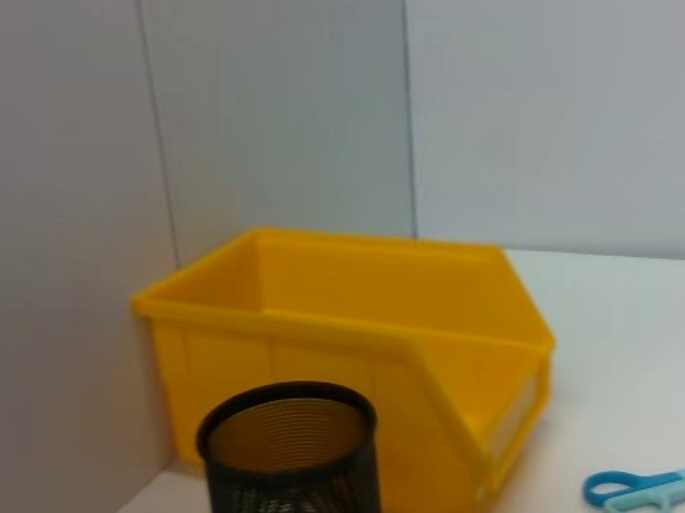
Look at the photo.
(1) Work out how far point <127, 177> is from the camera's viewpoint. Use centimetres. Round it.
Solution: 51 centimetres
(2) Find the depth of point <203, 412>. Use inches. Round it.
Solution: 21 inches
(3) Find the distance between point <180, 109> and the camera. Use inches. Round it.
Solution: 22 inches
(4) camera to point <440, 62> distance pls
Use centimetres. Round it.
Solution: 87 centimetres
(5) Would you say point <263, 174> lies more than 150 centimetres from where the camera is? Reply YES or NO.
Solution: NO
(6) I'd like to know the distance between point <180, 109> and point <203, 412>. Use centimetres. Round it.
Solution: 19 centimetres
